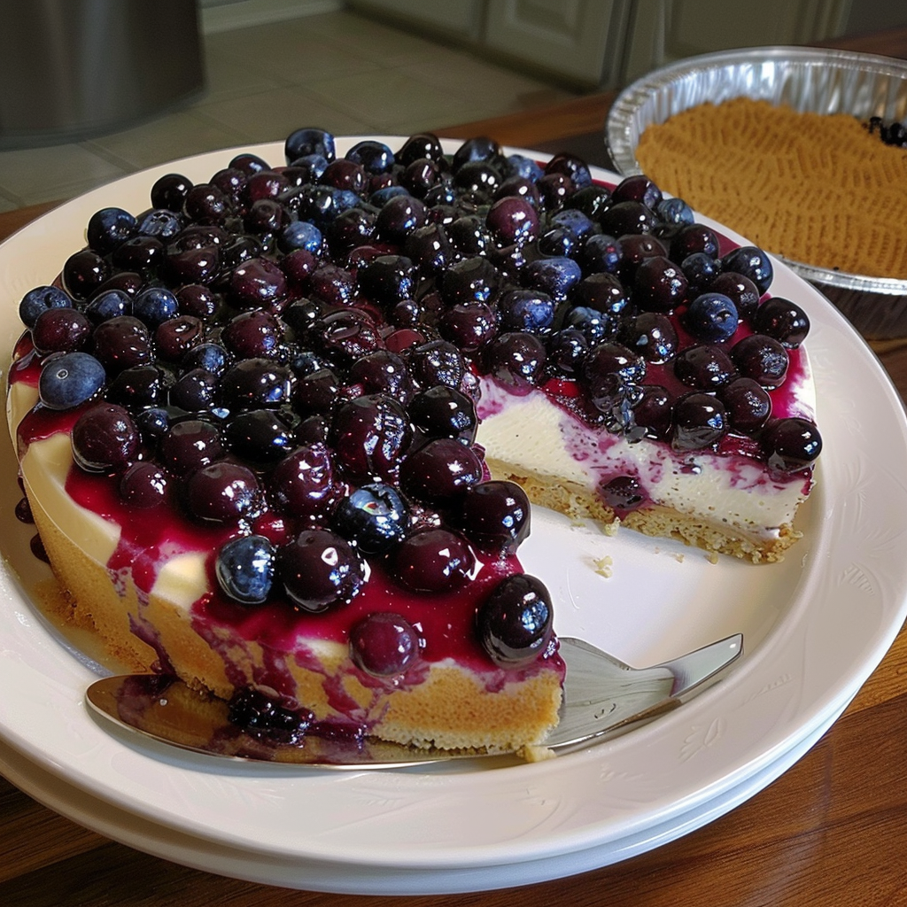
Can I get the width of the glossy blueberry seen at <516, 620> (inches)? -> 0.7 in
Tell me how wide the blueberry cheesecake is. Use inches. -> 8.2 in
